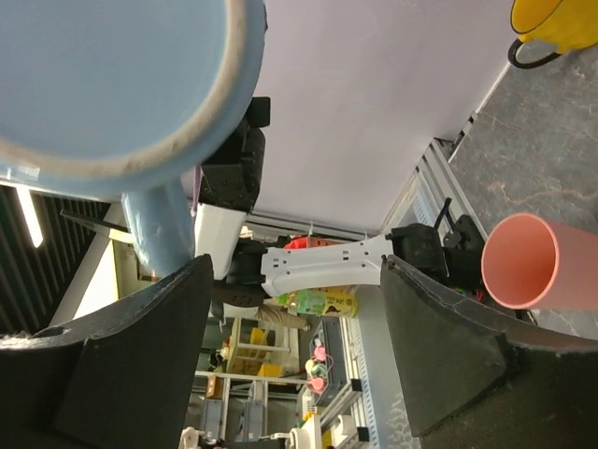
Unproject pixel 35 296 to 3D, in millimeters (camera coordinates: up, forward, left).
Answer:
(-681, 3449, 2522)

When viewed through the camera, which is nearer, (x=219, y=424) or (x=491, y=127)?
(x=491, y=127)

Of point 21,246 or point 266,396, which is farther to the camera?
point 266,396

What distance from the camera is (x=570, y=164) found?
0.432 m

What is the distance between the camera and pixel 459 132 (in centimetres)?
73.6

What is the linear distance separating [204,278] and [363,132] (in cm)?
65.2

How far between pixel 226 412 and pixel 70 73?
12.848 feet

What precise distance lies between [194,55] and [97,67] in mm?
28

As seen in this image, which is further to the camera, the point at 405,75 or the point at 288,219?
the point at 288,219

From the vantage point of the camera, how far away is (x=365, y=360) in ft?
2.890

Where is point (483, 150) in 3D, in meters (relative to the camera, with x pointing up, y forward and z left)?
(0.123, 0.591, -0.301)

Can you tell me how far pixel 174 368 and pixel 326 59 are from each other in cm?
62.7

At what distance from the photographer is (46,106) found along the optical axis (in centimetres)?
10.4

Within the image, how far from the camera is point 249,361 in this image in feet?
13.800

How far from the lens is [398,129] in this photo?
73.0 centimetres

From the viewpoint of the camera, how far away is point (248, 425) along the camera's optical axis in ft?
11.295

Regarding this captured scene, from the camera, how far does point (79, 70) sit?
105 mm
